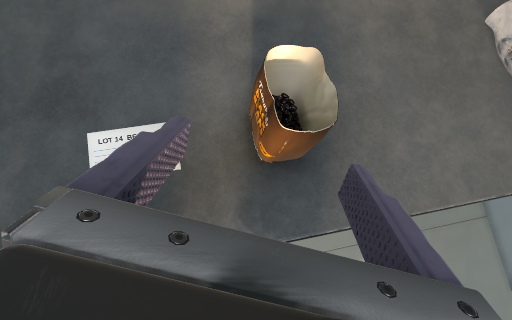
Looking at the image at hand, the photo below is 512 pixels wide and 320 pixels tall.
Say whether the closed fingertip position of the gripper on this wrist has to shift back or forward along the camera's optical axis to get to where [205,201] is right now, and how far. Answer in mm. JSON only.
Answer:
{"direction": "forward", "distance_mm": 250}

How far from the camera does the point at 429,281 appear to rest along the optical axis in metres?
0.08

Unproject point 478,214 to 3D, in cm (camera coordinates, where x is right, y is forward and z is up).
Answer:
(104.6, 138.3, -25.6)

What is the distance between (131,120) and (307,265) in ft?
1.44

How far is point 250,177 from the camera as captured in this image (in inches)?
17.75

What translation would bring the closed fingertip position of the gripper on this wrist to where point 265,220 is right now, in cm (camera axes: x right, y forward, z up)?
(0.7, 25.4, -9.1)

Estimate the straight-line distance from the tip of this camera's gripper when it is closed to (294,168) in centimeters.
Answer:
28.1

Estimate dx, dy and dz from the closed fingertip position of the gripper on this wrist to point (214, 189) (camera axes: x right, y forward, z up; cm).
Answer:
(-6.9, 25.5, -4.5)

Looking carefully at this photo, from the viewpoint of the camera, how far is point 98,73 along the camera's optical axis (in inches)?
18.09

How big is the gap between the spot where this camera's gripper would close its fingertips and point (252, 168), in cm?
26.9

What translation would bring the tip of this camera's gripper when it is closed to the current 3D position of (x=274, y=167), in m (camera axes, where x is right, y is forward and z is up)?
(0.022, 0.273, -0.013)

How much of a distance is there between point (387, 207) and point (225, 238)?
3.72 inches

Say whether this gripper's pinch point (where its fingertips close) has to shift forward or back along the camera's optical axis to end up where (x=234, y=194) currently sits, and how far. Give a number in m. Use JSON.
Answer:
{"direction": "forward", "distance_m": 0.257}

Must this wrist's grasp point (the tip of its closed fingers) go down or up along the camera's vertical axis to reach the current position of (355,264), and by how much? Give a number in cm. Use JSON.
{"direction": "down", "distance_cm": 2.8}

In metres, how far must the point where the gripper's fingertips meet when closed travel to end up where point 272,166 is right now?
0.27

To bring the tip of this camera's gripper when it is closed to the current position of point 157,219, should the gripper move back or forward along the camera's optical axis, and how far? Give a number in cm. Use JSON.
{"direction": "back", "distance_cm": 11.5}

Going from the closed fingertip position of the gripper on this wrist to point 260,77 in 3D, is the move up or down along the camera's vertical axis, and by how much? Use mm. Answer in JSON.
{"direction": "up", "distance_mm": 96}

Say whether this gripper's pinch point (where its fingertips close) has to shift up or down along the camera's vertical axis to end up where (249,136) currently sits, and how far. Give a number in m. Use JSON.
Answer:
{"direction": "up", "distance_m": 0.036}

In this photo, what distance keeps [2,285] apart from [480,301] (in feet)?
0.34

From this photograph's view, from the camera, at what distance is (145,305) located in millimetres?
49
